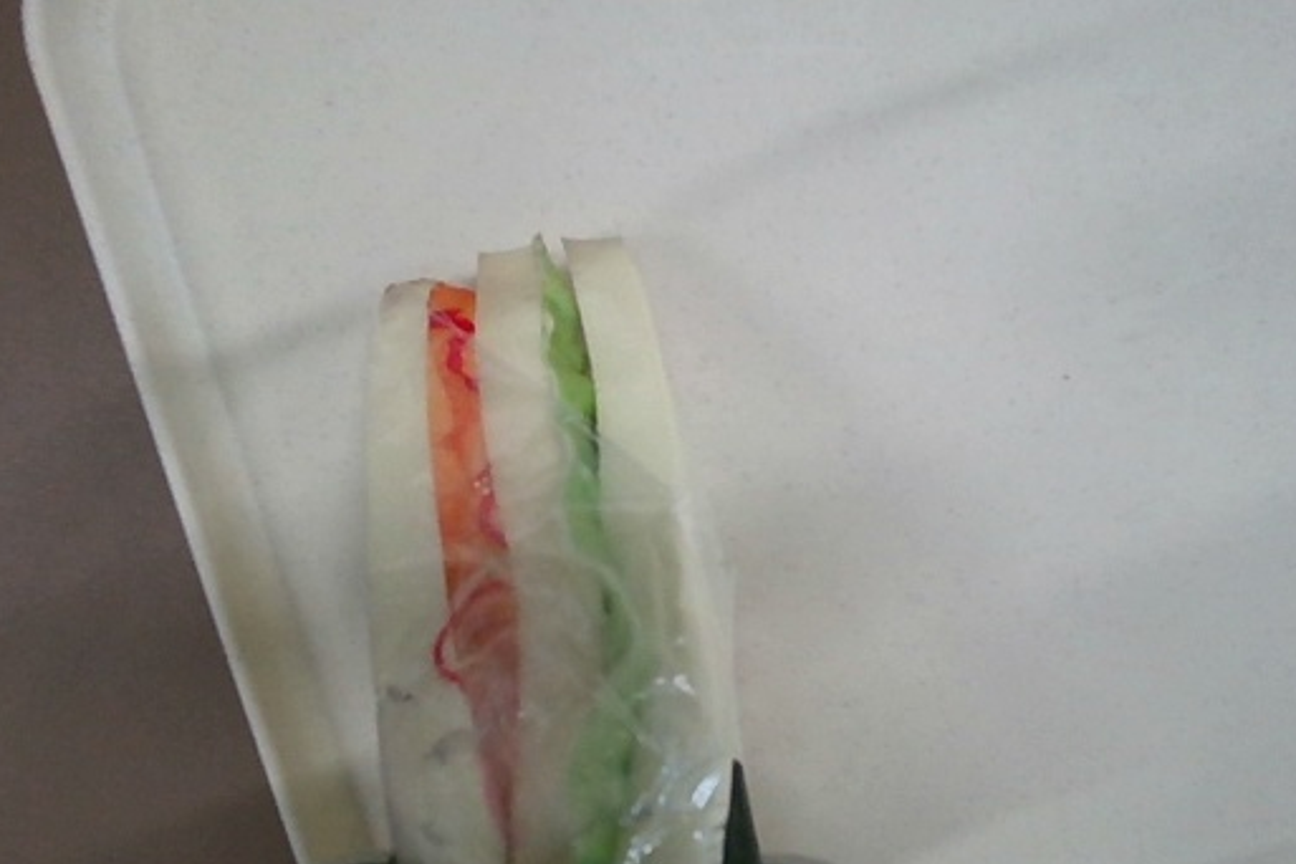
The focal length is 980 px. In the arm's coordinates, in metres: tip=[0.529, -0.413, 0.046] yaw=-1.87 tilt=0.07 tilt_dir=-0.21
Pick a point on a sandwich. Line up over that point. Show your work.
Sandwich: at (531, 637)
Spot straight below the gripper: (596, 809)
Gap right in the image ≈ -0.005 m
Gap up in the image ≈ 0.039 m
Image right, in the arm's axes = (cos(yaw), sin(yaw)) = (cos(-1.87), sin(-1.87)) = (-0.295, -0.956)
Image up, in the arm's axes = (-sin(yaw), cos(yaw)) = (0.956, -0.295)
Move = gap right × image right + gap up × image up = -0.005 × (-0.295, -0.956) + 0.039 × (0.956, -0.295) = (0.039, -0.007) m
Goal = tip + move = (0.529, -0.413) + (0.039, -0.007) = (0.568, -0.420) m
Length of the move = √(0.039² + (-0.007)²) = 0.040 m
Lined up to begin with (within 0.02 m)? 0.040 ≥ 0.02, so no
